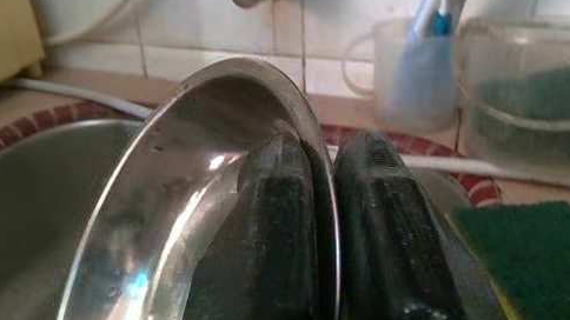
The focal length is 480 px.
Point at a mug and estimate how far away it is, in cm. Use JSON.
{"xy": [412, 94], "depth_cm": 35.5}
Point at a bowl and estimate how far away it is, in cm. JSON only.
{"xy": [556, 88], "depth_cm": 26.9}
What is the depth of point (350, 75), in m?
0.435
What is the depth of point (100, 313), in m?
0.191
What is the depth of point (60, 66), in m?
0.560
